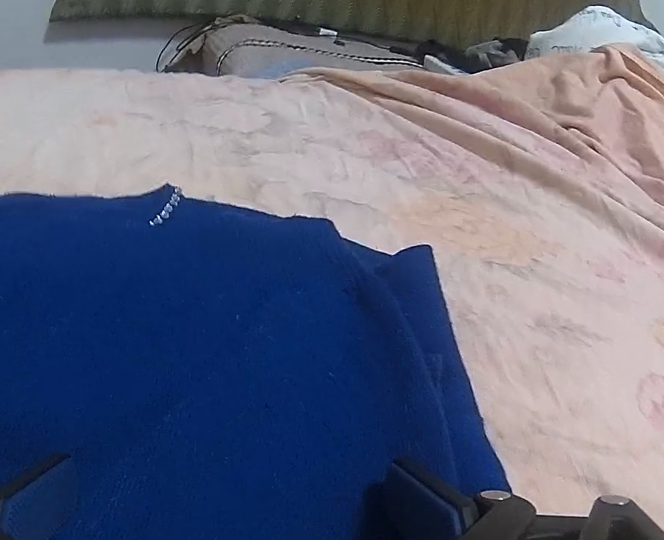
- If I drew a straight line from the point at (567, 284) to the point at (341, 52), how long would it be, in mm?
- 953mm
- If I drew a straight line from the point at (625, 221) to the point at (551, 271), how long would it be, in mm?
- 131mm
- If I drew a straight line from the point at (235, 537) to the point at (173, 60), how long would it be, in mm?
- 1265mm
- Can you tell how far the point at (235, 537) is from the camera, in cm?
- 14.3cm
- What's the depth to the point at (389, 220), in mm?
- 348mm
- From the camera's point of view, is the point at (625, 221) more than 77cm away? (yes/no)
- no
